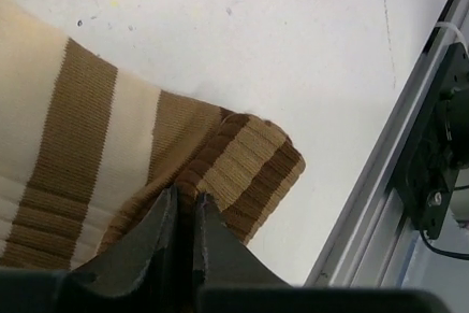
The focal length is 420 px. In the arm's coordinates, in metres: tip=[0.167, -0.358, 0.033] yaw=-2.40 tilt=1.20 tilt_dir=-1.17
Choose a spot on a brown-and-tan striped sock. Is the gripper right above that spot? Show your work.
Brown-and-tan striped sock: pixel (18, 153)
Going straight down, the gripper lands at: (150, 204)
Error right in the picture ≈ -0.054 m
Error up in the picture ≈ 0.013 m
Picture right, in the arm's axes = (cos(yaw), sin(yaw)) = (cos(-2.40), sin(-2.40)) = (-0.737, -0.675)
Picture up, in the arm's axes = (-sin(yaw), cos(yaw)) = (0.675, -0.737)
Move = error right · picture right + error up · picture up = -0.054 · (-0.737, -0.675) + 0.013 · (0.675, -0.737) = (0.049, 0.027) m
New position = tip + move = (0.167, -0.358) + (0.049, 0.027) = (0.216, -0.331) m
Length of the move = √(0.049² + 0.027²) = 0.056 m
Lined up (within 0.02 m)? 0.056 ≥ 0.02, so no
